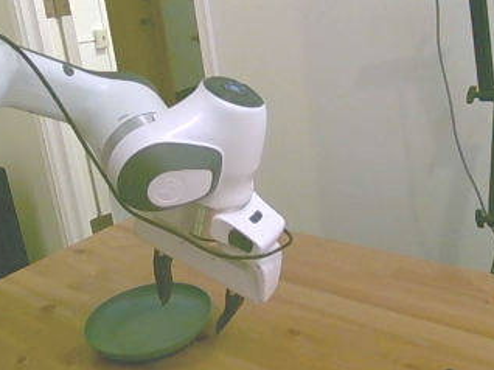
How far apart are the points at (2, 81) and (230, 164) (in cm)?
24.7
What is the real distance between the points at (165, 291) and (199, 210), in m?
0.191
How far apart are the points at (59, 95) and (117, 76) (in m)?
0.075
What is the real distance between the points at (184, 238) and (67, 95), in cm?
23.0
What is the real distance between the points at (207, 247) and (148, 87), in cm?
20.7
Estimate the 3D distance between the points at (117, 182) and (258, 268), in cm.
20.1
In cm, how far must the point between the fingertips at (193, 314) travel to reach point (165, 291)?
5.0
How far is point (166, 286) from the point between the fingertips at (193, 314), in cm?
5.5
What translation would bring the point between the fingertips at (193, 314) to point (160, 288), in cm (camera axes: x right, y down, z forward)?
-4.3, -3.7, -0.6
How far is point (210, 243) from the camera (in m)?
0.738
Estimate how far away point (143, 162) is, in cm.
59.1
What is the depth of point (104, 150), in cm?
62.7
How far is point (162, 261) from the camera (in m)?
0.800
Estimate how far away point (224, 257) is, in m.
0.735
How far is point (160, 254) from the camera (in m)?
0.796
